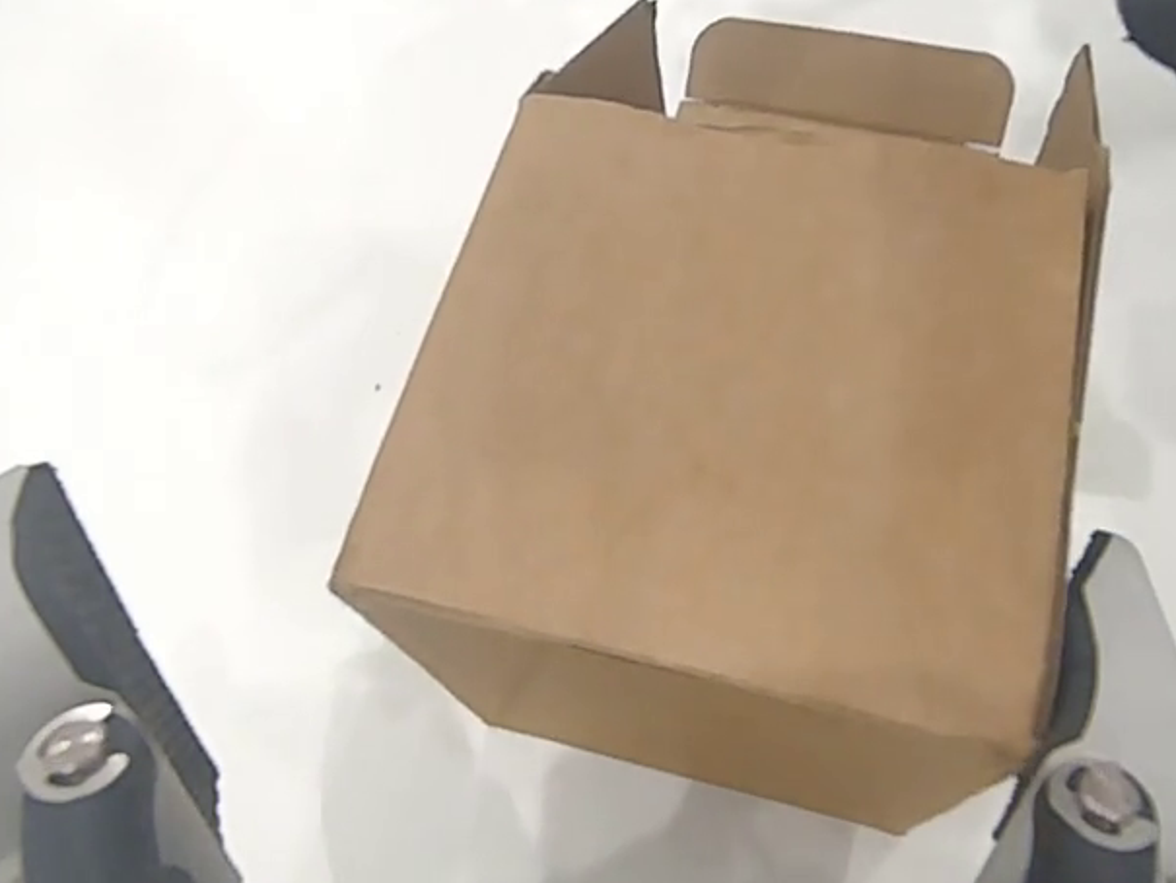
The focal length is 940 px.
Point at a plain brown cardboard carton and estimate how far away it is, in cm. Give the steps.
Position in the image: (718, 491)
Edges: (410, 377), (1073, 451)
Size in pixels = sqrt((1073 - 410)^2 + (451 - 377)^2) = 667 px
Real size ≈ 7.8 cm
Depth = focal length * real size / size in pixels = 940 * 7.8 / 667 = 11.0 cm
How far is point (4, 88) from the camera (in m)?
0.276
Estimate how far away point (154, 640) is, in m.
0.194
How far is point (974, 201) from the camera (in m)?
0.119
